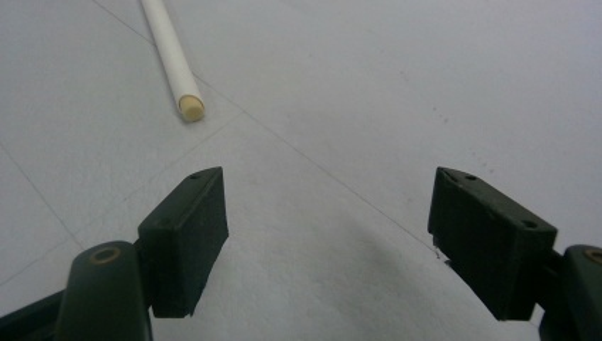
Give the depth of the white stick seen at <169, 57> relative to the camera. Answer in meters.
0.168 meters
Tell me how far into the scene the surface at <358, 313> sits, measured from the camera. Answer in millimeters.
112 millimeters
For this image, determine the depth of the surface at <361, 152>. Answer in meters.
0.152 meters
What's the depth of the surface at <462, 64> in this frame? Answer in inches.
7.7 inches
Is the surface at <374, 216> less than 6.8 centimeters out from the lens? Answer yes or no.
no
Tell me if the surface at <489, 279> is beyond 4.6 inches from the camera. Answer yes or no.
no
